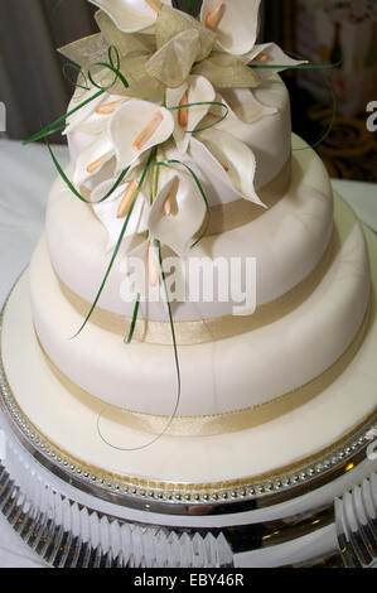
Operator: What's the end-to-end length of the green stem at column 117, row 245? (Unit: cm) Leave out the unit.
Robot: 15.4
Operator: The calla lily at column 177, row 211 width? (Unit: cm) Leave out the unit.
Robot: 4.3
